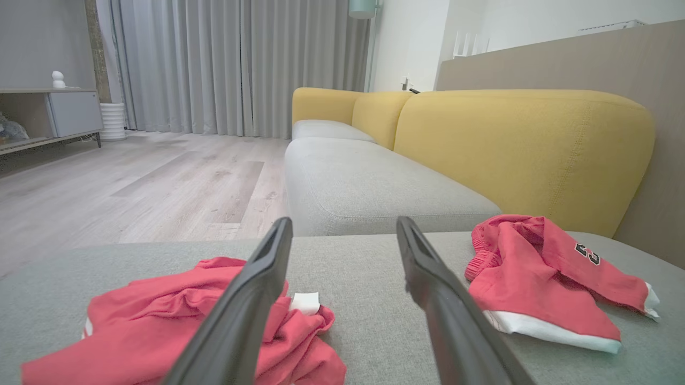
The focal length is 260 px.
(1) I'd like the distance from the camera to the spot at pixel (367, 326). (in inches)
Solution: It's 9.7 inches away.
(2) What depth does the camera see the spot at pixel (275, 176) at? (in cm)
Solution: It's 192.6 centimeters away.
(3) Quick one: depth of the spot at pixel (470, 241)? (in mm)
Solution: It's roughly 443 millimeters from the lens.
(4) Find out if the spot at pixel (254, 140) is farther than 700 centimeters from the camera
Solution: no
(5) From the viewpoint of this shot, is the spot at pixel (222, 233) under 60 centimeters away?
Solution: no
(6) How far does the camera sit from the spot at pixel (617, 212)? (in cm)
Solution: That's 70.3 centimeters.
